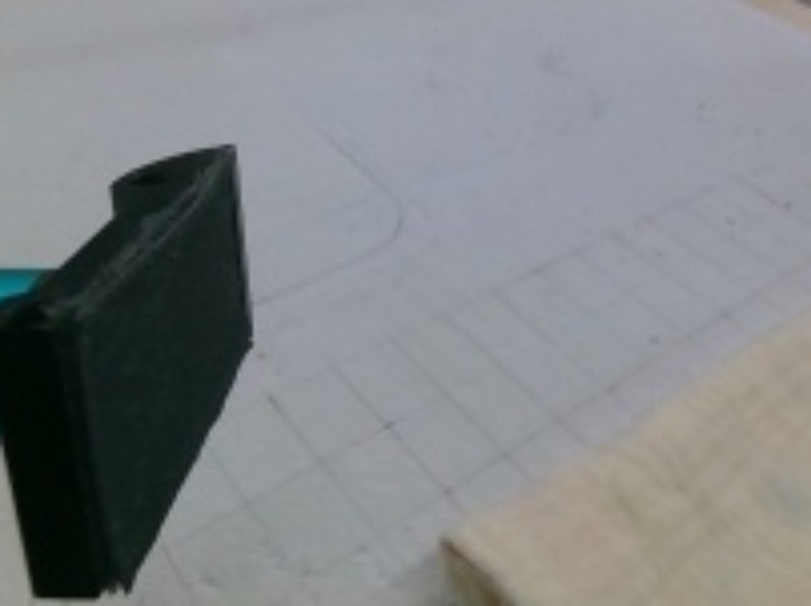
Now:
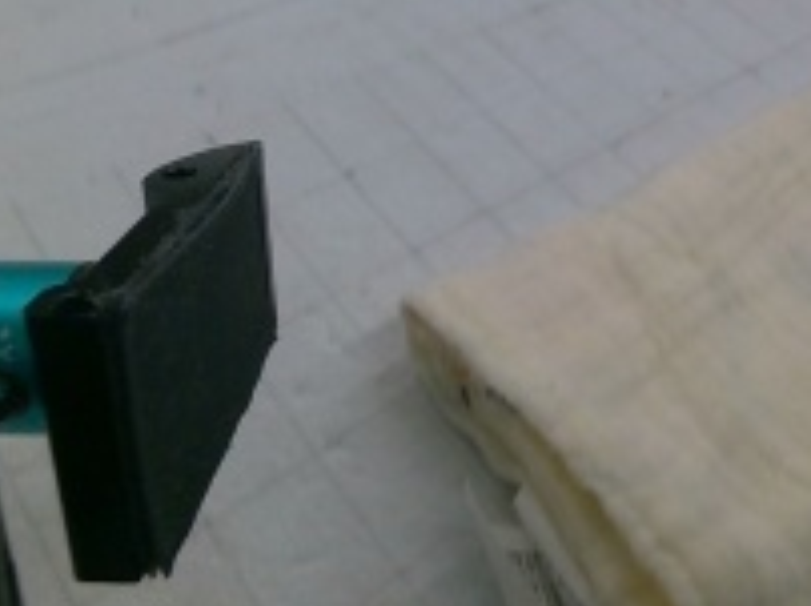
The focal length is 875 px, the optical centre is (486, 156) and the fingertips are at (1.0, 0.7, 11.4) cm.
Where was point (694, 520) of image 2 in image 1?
out of view
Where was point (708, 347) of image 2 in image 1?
[699, 569]
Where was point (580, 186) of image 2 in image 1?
[584, 428]
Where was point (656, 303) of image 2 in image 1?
[652, 531]
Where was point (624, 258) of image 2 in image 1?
[623, 492]
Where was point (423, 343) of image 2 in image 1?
[460, 573]
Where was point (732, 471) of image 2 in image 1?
out of view
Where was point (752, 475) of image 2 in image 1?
out of view
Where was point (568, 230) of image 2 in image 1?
[575, 468]
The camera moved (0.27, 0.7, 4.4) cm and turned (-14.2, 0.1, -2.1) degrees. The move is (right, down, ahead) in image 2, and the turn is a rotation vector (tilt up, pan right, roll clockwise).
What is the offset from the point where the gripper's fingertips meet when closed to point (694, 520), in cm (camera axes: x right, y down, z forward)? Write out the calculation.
Match in image 1: out of view, so can't triangulate
Depth by eye ~ 12.9 cm
Right of the camera = (x - centre x) * depth / focal length = (694 - 486) * 12.9 / 875 = 3.1 cm
Down from the camera = (y - centre y) * depth / focal length = (520 - 156) * 12.9 / 875 = 5.4 cm
Offset = (right, down, depth) - fingertips = (3.1, 5.4, 12.9) - (1.0, 0.7, 11.4) = (2.1, 4.7, 1.5) cm
Between the fingers? no
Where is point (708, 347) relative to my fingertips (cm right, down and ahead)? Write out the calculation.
Match in image 1: (699, 569)
Lens distortion: small
With the camera's turn undone = (699, 569) rotated by (14.2, -0.1, 2.1) degrees = (670, 334)
Shift in x = 670 - 708 = -38 px
Pixels from centre = 670 - 486 = 184 px
Depth = (focal length * move right - pixels from centre * move ahead) / shift = (875 * 0.27 - 184 * 4.4) / (-38) = (236.25 - 809.6) / (-38) = -573.35 / (-38) = 15.1 cm
Right of the camera = (x - centre x) * depth / focal length = (708 - 486) * 15.1 / 875 = 3.8 cm
Down from the camera = (y - centre y) * depth / focal length = (347 - 156) * 15.1 / 875 = 3.3 cm
Offset = (right, down, depth) - fingertips = (3.8, 3.3, 15.1) - (1.0, 0.7, 11.4) = (2.8, 2.6, 3.7) cm
Between the fingers? no
